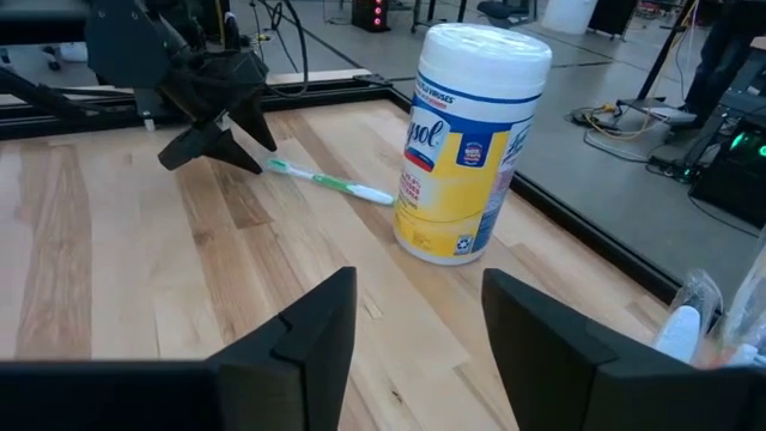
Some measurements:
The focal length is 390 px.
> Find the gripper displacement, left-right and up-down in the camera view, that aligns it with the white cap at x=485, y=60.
right 64 mm, up 63 mm
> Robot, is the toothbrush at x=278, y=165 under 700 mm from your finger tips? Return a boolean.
true
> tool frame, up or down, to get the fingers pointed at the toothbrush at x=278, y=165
down
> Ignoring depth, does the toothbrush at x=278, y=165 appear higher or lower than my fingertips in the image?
higher
